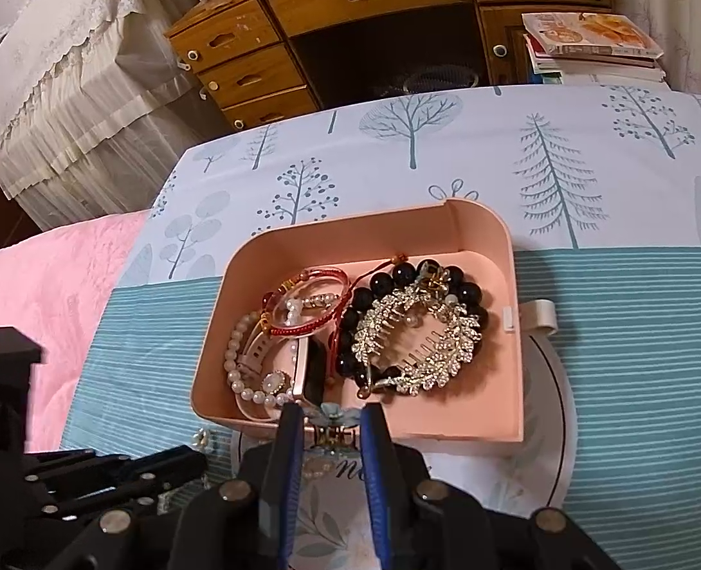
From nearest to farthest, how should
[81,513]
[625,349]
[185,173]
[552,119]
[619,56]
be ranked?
1. [81,513]
2. [625,349]
3. [552,119]
4. [185,173]
5. [619,56]

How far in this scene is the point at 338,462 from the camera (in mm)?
206

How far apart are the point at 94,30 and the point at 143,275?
113.8 cm

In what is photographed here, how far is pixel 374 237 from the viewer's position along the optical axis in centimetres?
24.8

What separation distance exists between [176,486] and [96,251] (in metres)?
0.687

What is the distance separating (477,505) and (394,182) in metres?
0.270

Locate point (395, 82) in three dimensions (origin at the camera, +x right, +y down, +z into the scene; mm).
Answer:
(153, -673, 1177)

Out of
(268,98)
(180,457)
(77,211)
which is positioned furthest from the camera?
(77,211)

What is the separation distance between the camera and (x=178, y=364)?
0.287m

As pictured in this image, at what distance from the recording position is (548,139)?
27.8cm

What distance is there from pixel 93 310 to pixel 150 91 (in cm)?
80.3

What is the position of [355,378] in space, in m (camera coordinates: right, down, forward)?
(0.003, 0.053, 0.219)

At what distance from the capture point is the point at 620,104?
27.3 cm

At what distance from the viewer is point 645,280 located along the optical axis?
19.5 centimetres

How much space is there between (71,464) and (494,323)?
265 millimetres

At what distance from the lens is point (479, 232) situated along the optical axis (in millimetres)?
225

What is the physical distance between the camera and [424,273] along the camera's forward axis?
0.743 ft

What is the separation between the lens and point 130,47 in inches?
36.09

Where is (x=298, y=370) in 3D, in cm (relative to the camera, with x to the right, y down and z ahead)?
(-2.9, 4.8, 21.6)

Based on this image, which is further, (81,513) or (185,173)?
(185,173)

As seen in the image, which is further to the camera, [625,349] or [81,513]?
[625,349]

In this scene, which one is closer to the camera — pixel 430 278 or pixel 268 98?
pixel 430 278

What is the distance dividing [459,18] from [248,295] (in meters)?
0.993
